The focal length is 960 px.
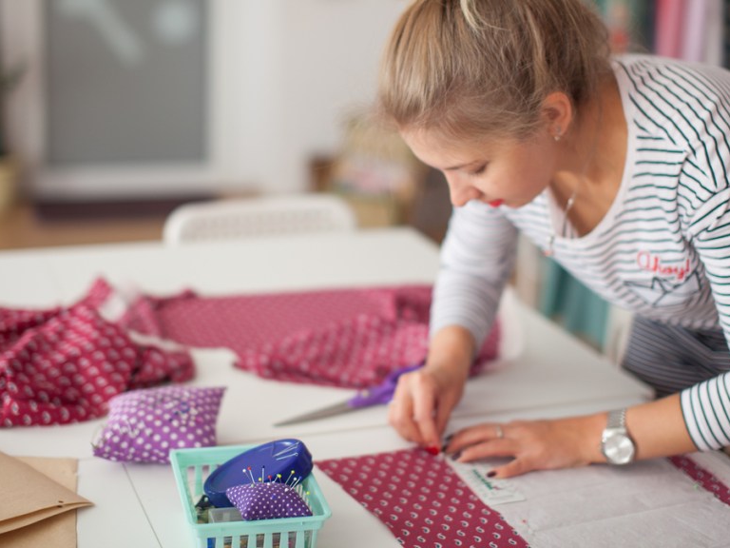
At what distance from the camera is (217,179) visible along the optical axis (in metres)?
4.75

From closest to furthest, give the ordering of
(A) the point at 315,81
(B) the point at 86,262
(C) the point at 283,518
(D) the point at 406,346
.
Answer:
(C) the point at 283,518 → (D) the point at 406,346 → (B) the point at 86,262 → (A) the point at 315,81

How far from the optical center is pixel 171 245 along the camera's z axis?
77.8 inches

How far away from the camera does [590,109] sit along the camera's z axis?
119 centimetres

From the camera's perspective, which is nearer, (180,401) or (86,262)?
(180,401)

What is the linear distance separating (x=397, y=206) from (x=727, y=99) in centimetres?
256

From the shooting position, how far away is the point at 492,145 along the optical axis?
44.1 inches

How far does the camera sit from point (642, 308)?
1.33 m

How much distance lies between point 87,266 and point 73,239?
230cm

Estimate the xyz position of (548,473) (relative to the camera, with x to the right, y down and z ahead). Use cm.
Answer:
(24, 26, 123)

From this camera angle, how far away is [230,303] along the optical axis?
1.72m

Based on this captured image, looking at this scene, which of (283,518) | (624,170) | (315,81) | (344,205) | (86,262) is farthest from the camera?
(315,81)

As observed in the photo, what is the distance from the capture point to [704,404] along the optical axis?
1181 millimetres

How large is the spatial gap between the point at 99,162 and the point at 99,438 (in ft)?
11.6

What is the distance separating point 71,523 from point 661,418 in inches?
28.4

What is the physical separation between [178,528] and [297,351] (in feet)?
1.57

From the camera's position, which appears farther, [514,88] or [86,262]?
[86,262]

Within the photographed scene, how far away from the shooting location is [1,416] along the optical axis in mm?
1264

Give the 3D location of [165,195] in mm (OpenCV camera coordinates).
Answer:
(-959, -378, 4607)

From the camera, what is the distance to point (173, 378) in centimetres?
142

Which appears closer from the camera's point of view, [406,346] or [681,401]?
[681,401]

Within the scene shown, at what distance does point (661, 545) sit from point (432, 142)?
53cm

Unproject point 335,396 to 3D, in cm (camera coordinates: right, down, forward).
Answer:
(-4, 18, 141)
